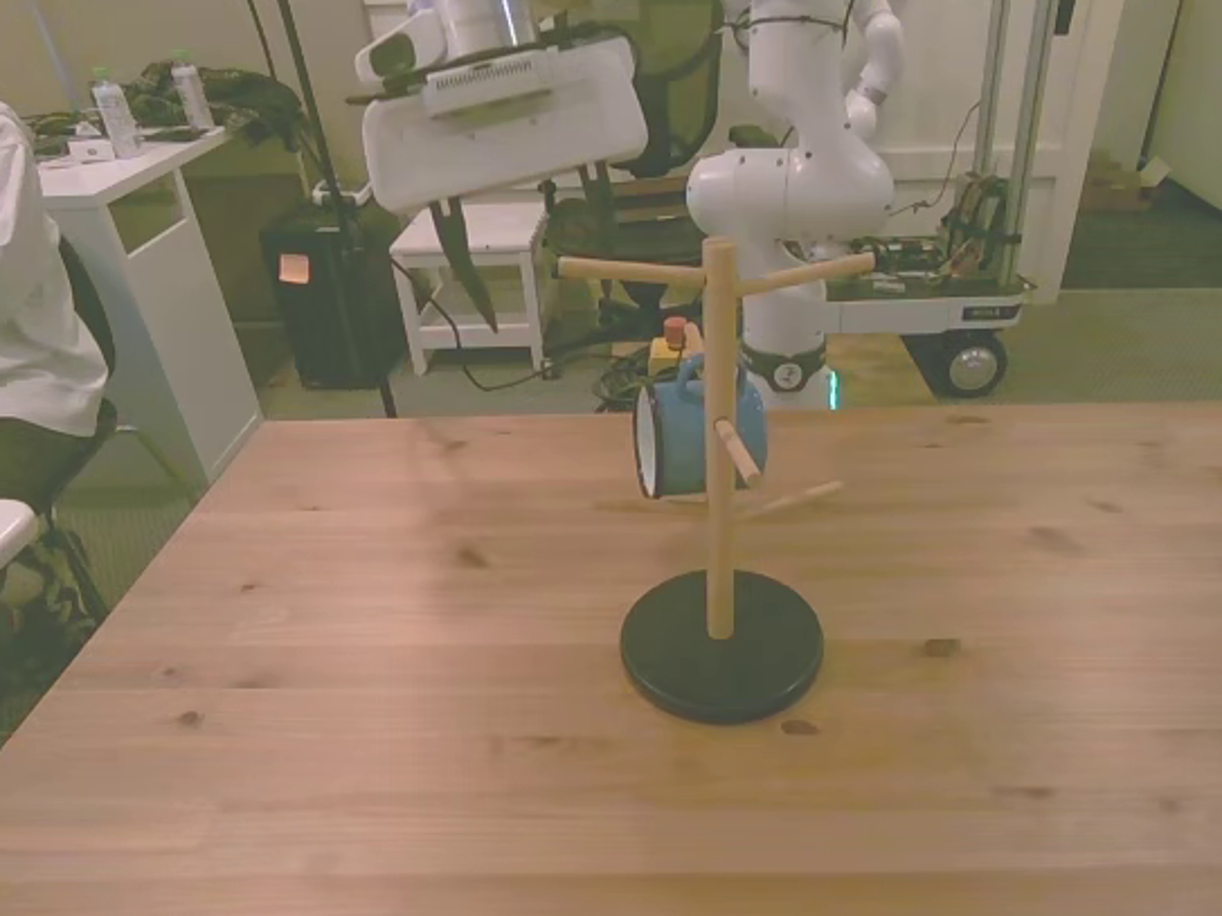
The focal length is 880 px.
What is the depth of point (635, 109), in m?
0.624
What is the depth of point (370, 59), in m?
0.593
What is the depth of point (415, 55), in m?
0.592
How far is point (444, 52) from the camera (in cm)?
58.8
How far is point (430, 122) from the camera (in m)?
0.618
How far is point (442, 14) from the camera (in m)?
0.583
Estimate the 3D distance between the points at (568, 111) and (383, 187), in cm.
14.1
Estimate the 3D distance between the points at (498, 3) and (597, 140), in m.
0.107
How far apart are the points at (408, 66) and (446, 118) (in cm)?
4.0
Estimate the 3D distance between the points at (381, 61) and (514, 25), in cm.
9.3
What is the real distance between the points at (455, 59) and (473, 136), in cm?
5.0
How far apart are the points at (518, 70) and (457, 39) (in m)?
0.046
